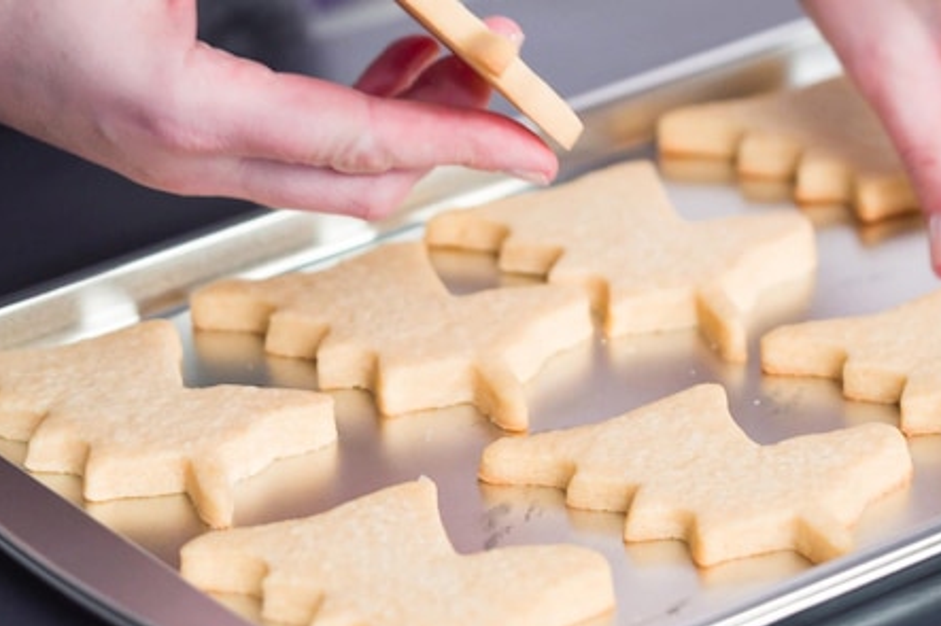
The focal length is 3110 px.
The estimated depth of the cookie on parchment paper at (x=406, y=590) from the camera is 615 mm.
